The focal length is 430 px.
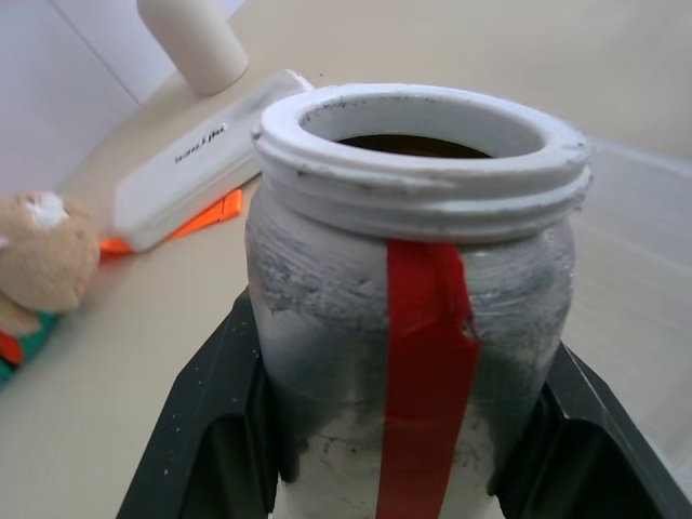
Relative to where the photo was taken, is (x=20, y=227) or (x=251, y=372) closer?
(x=251, y=372)

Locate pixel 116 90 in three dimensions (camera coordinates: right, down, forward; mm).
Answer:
(-281, -210, 522)

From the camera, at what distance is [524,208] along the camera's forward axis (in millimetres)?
50

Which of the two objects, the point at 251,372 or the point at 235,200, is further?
the point at 235,200

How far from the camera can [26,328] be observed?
0.271 metres

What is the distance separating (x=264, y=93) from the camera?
1.121ft

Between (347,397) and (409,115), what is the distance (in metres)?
0.042

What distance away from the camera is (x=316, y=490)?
0.222ft

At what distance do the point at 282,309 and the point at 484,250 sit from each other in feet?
0.088

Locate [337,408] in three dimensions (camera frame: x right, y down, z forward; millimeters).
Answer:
(-1, 19, 56)

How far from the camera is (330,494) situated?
0.218 feet

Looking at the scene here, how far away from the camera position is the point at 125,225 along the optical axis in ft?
1.025

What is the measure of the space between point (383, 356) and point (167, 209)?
0.291m

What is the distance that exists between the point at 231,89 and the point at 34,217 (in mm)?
254

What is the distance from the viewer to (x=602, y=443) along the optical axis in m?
0.056

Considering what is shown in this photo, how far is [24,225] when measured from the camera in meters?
0.254

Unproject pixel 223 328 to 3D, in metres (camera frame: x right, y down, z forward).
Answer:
(-0.020, 0.011, 0.071)

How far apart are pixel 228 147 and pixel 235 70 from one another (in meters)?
0.179

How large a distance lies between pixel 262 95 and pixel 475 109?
1.021 ft

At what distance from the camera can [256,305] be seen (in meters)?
0.060

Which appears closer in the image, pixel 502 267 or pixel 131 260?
pixel 502 267
